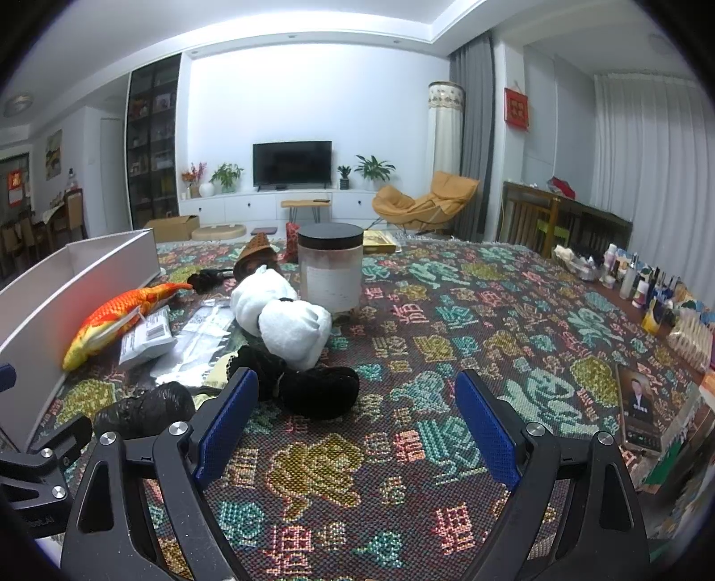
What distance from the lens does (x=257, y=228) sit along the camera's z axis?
107.16 inches

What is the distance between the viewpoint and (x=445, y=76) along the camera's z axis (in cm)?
227.1

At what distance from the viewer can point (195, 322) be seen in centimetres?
31.9

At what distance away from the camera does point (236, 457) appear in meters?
0.17

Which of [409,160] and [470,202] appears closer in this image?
[470,202]

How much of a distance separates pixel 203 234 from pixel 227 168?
0.80 m

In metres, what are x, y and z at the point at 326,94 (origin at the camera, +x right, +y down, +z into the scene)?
(-0.289, -2.115, 2.330)

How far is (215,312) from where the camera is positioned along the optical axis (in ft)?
1.12

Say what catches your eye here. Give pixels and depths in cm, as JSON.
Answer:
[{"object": "fish", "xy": [116, 317], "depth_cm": 24.2}]

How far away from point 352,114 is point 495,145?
1.49m

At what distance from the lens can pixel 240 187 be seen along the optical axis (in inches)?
105.51

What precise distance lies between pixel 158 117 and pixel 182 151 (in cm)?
60.3

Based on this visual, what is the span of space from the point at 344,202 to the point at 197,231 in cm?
158.4

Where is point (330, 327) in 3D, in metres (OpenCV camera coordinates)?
(-0.024, 0.032, 0.278)

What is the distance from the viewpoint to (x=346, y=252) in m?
0.31

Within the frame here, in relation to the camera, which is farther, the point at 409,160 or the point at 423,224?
the point at 409,160

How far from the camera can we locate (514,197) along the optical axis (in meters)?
2.08
